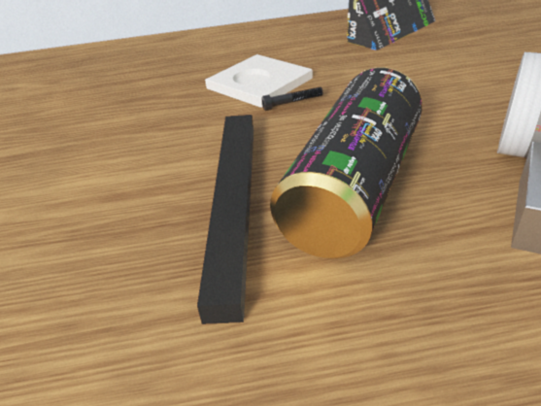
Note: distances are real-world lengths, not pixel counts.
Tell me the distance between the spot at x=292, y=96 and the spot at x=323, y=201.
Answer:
~7.3 inches
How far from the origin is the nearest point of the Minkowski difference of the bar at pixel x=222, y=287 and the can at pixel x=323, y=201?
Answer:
~0.6 inches
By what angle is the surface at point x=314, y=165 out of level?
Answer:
~10°
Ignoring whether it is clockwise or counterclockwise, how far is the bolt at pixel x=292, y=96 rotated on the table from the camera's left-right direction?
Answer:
~17°
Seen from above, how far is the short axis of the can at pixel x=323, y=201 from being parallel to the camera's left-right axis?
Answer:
~27°
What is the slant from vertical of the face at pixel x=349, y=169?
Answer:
~65°
